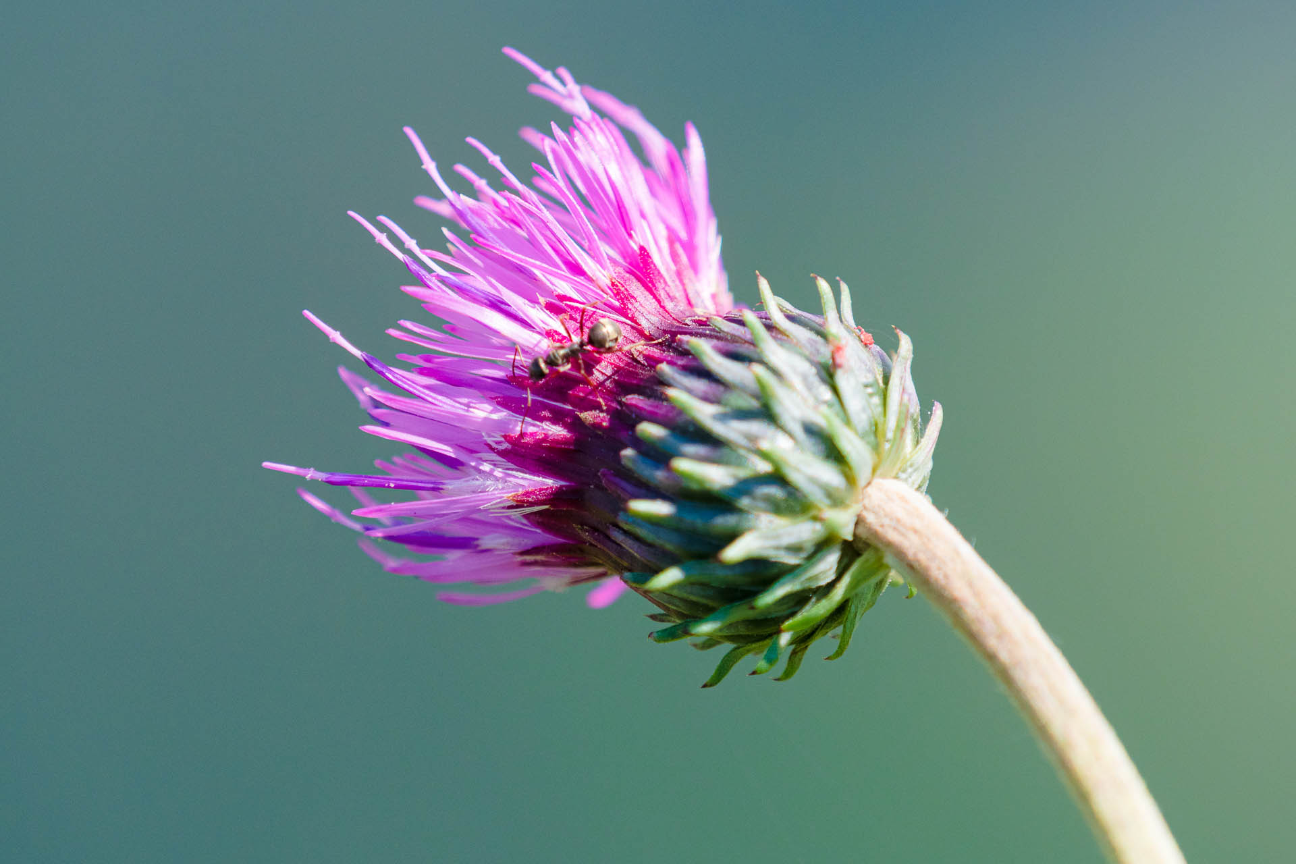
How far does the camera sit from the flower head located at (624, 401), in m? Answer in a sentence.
The estimated depth of the flower head located at (624, 401) from the camera is 0.048 meters.
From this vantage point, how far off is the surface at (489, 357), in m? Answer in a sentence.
The camera's distance to the surface at (489, 357) comes out to 0.051 meters.
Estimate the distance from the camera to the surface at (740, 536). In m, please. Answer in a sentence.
The distance from the camera to the surface at (740, 536) is 0.045 meters.
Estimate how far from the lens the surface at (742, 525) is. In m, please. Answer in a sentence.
The surface at (742, 525) lies at roughly 0.045 meters from the camera.
